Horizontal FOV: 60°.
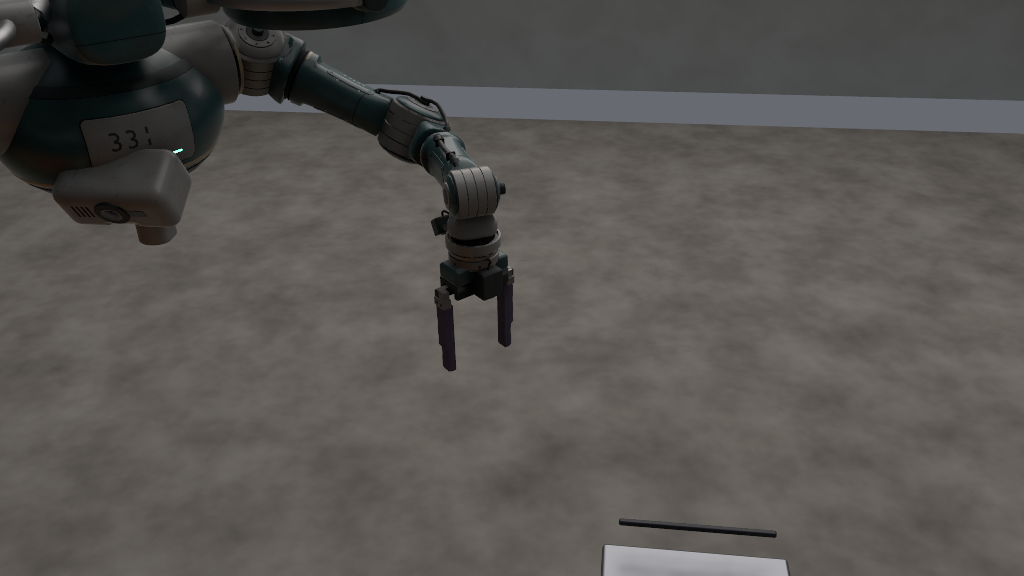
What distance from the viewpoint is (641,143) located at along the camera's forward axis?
15.165ft

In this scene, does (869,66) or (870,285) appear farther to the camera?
(869,66)

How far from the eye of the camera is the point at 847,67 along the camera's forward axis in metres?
5.14

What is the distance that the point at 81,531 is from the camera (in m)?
2.31

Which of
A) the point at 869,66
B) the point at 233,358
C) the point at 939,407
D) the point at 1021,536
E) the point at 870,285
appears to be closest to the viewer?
the point at 1021,536

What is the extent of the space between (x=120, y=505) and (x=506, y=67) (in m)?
3.72

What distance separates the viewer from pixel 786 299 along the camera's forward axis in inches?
128.26

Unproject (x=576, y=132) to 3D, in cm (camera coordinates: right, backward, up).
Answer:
(34.9, -477.4, 84.2)

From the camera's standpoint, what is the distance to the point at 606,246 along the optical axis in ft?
11.93

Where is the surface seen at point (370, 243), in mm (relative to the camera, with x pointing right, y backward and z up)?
(-592, -3688, 186)

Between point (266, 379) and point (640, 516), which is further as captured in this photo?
point (266, 379)

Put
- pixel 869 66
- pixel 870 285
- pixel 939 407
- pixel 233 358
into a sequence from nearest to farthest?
pixel 939 407 → pixel 233 358 → pixel 870 285 → pixel 869 66

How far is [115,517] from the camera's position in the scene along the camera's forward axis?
2.35m

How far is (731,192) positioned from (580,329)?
137.7 centimetres

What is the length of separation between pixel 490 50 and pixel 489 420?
3.25 meters

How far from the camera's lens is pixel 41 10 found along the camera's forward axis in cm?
93.9

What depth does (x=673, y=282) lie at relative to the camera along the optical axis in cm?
337.6

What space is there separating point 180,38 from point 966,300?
299.2 cm

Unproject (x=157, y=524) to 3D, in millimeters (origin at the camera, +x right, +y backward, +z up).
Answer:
(-935, -2325, -624)

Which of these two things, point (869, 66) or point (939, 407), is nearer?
point (939, 407)

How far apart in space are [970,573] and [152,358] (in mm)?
2521

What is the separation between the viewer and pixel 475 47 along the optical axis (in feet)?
17.57

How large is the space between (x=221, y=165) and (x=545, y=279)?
78.21 inches
